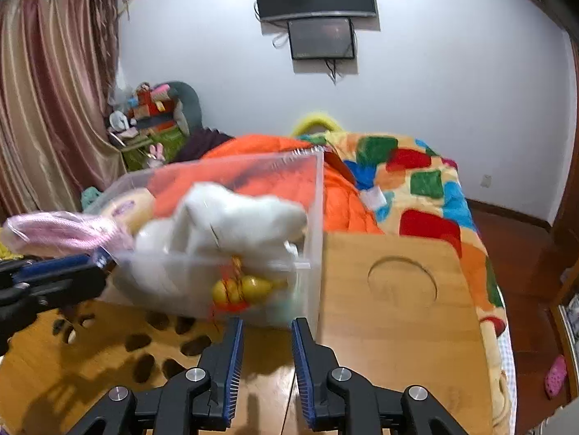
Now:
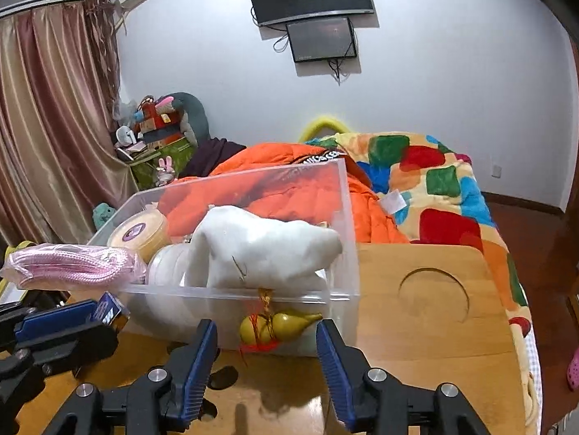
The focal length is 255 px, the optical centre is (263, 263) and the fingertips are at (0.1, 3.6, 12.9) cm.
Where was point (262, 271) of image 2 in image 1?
[235, 237]
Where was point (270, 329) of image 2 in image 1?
[239, 291]
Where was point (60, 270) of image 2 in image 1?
[54, 235]
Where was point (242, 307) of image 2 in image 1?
[216, 273]
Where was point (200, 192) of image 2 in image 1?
[187, 177]
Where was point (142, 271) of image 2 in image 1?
[129, 241]
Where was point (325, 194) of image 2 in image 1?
[307, 186]
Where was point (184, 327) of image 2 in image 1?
[163, 296]
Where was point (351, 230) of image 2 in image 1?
[322, 213]
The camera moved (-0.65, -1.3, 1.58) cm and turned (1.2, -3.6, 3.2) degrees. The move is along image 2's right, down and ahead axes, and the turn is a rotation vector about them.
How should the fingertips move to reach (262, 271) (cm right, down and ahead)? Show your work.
Same point in image 1: (235, 237)
Lens distortion: small
Without the rotation = (235, 237) rotated by (-1.2, 3.6, -3.2) degrees = (250, 244)
Disparity in y = 244 − 271 = -27 px
Pixels from centre = 244 − 263 = -19 px
Depth = (focal length × move down − pixels from centre × move ahead) / disparity = (255 × (-1.3) − (-19) × 1.58) / (-27) = (-331.5 − (-30.02)) / (-27) = -301.48 / (-27) = 11.2 cm
Right of the camera = (x − centre x) × depth / focal length = (262 − 263) × 11.2 / 255 = 0.0 cm
Down from the camera = (y − centre y) × depth / focal length = (271 − 263) × 11.2 / 255 = 0.4 cm
From the fingertips = (right, down, depth) − fingertips = (0.0, 0.4, 11.2) − (0.1, 3.6, 12.9) = (-0.1, -3.2, -1.7) cm
Between the fingers? no
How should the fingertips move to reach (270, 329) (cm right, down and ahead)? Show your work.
Same point in image 1: (239, 291)
Lens distortion: small
Without the rotation = (239, 291) rotated by (-1.2, 3.6, -3.2) degrees = (257, 297)
Disparity in y = 297 − 329 = -32 px
Pixels from centre = 297 − 263 = 34 px
Depth = (focal length × move down − pixels from centre × move ahead) / disparity = (255 × (-1.3) − 34 × 1.58) / (-32) = (-331.5 − 53.72) / (-32) = -385.22 / (-32) = 12.0 cm
Right of the camera = (x − centre x) × depth / focal length = (270 − 263) × 12.0 / 255 = 0.3 cm
Down from the camera = (y − centre y) × depth / focal length = (329 − 263) × 12.0 / 255 = 3.1 cm
From the fingertips = (right, down, depth) − fingertips = (0.3, 3.1, 12.0) − (0.1, 3.6, 12.9) = (0.2, -0.5, -0.9) cm
Between the fingers? yes
